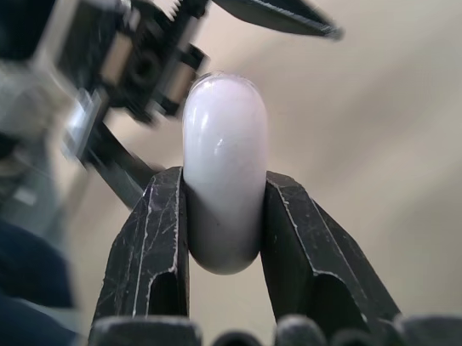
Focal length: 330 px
the earbud case width, estimated (millimetres) = 20
the earbud case long side (millimetres) = 49
